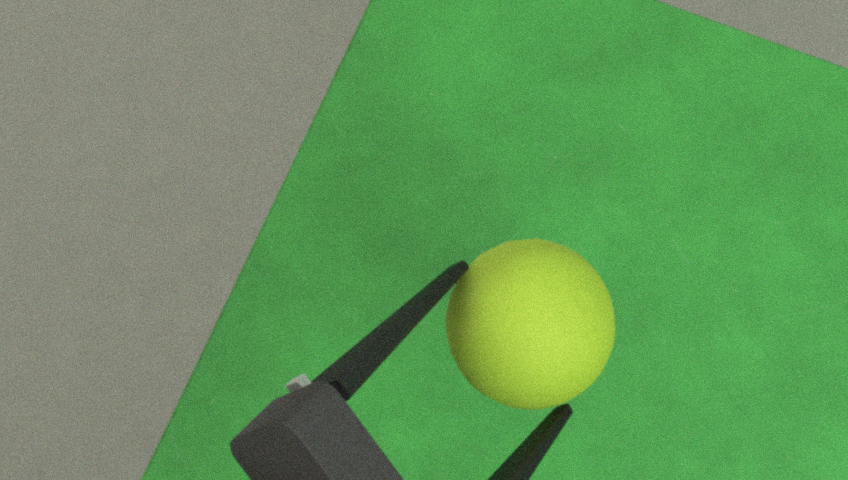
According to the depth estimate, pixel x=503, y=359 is 2.7 feet from the camera.
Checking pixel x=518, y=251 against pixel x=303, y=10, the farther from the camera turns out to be pixel x=303, y=10.
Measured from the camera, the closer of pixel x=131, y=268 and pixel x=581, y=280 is pixel x=581, y=280.
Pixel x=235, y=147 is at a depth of 6.4 feet.
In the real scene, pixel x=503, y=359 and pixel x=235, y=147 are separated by 3.8 feet, point to point.
